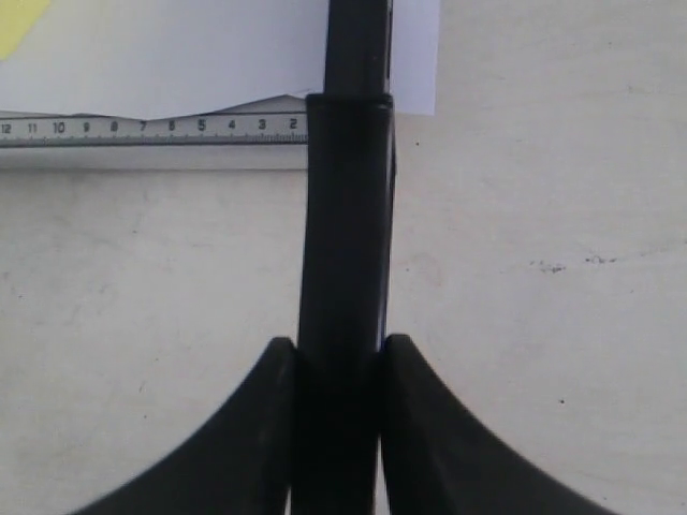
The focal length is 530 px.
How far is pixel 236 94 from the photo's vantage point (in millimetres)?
170

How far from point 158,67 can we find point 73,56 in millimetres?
32

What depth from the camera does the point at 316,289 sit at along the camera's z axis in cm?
12.0

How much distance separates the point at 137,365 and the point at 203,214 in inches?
2.60

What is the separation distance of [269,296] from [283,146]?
0.065 m

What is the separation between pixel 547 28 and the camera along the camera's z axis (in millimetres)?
191

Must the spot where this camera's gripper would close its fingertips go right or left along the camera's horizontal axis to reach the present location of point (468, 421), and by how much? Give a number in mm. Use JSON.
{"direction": "right", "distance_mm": 21}

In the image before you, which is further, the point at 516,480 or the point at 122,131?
the point at 122,131

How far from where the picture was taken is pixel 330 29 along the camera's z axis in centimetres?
13.4

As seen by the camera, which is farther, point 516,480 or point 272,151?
point 272,151

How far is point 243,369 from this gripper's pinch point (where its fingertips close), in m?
0.095

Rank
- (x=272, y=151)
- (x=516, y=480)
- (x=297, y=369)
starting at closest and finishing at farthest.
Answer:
(x=516, y=480) → (x=297, y=369) → (x=272, y=151)

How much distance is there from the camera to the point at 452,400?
9.2 cm

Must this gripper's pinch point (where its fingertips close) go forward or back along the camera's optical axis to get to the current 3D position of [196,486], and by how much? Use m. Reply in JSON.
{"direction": "back", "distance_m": 0.056}

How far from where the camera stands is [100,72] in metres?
0.180

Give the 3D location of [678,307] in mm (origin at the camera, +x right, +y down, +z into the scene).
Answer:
(115, 27, 180)

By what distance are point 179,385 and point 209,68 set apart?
12.2 centimetres

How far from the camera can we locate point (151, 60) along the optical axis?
0.578 ft

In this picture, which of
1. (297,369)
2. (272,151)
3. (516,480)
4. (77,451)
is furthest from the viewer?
(77,451)

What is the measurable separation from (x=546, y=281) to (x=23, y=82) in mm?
195

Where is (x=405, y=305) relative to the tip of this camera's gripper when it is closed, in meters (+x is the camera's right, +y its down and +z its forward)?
(0.025, -0.006, 0.075)

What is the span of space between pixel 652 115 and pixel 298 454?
161 millimetres

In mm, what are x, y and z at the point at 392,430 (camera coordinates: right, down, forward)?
(10, 39, 102)

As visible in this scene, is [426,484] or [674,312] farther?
[674,312]

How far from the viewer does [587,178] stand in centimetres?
18.7

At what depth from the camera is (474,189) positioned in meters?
0.193

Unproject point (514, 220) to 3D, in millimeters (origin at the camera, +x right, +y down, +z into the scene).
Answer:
(63, -3, 190)
